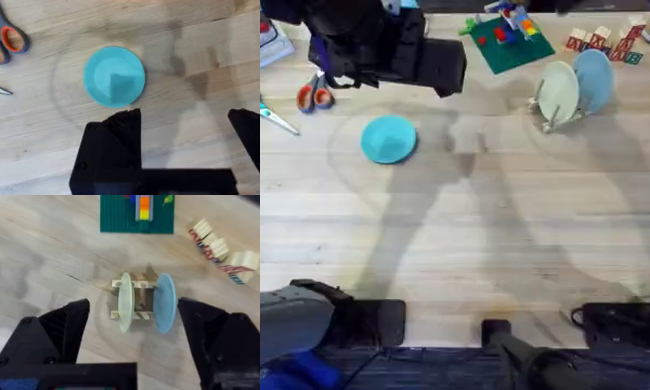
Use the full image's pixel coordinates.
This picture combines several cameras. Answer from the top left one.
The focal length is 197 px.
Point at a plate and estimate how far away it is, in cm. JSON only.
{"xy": [114, 76], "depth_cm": 37.3}
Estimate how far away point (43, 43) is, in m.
0.357
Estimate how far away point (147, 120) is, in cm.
40.2
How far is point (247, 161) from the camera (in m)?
0.440
